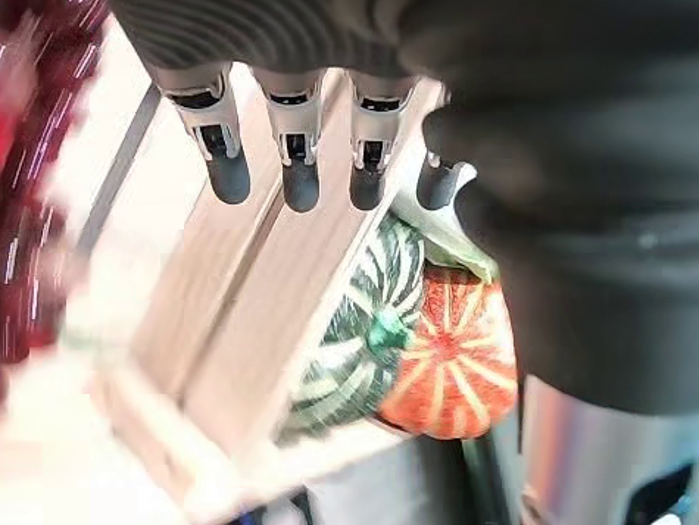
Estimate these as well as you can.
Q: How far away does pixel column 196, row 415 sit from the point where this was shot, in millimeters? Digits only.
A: 283
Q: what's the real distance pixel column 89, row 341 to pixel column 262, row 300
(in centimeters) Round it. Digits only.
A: 12
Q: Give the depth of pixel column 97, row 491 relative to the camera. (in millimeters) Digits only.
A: 219
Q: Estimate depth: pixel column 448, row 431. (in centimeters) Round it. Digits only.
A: 50
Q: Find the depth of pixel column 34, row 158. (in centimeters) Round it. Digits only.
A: 19
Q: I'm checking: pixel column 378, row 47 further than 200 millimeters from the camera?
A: no
